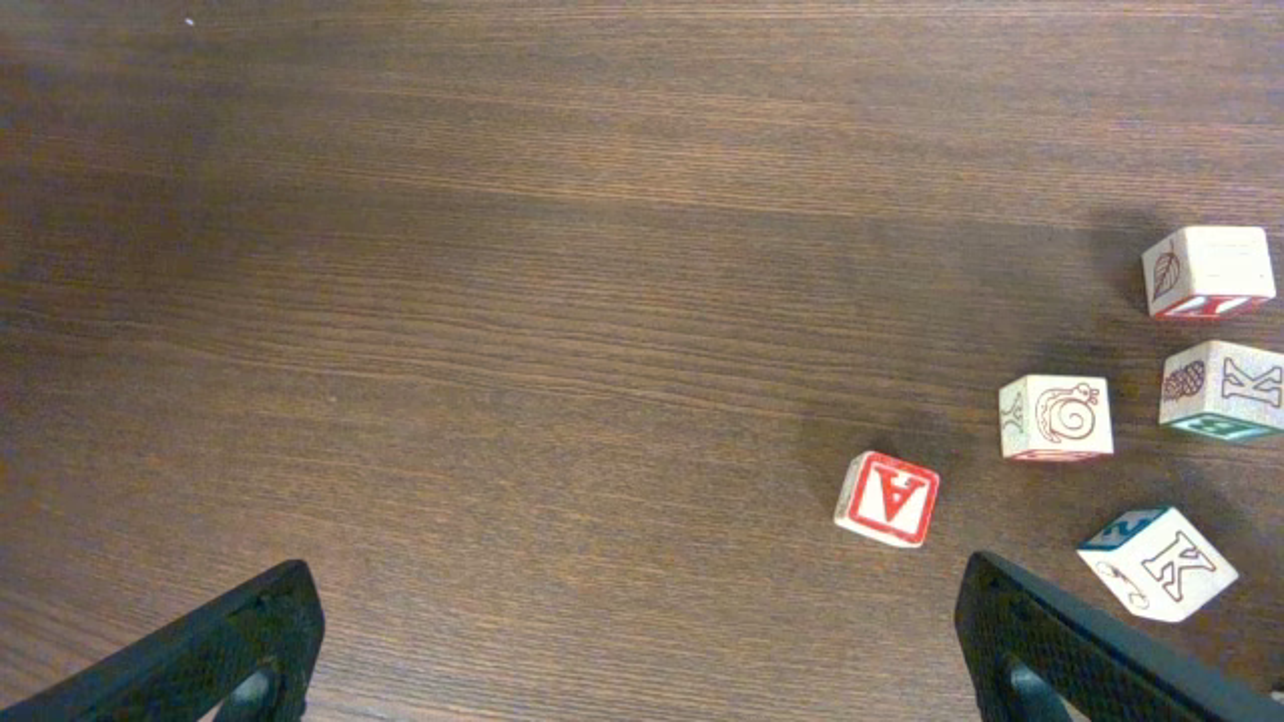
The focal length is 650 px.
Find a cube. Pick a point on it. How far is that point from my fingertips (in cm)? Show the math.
Where the fingertips would meet: at (635, 593), depth ≈ 9.5 cm
Cube: at (1152, 558), depth ≈ 24.1 cm
Ahead = object depth − fingertip depth = 24.1 − 9.5 = 14.6 cm
Right of the fingertips ≈ 19.2 cm
Down from the fingertips ≈ 3.9 cm
Distance = √(ahead² + right² + down²) = √(14.6² + 19.2² + 3.9²) = 24.4 cm
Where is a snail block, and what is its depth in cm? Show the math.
Pixel: (1054, 408)
Opposite edges: (1056, 376), (1056, 460)
Apparent size = 460 − 376 = 84 px
Actual size ≈ 3.4 cm
Distance = focal length × actual size ÷ apparent size = 650 × 3.4 ÷ 84 = 26.3 cm
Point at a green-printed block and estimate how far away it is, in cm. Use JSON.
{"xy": [1210, 424], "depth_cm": 26.4}
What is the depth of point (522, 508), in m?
0.30
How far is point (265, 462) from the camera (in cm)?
32.4
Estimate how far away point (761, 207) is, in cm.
33.4
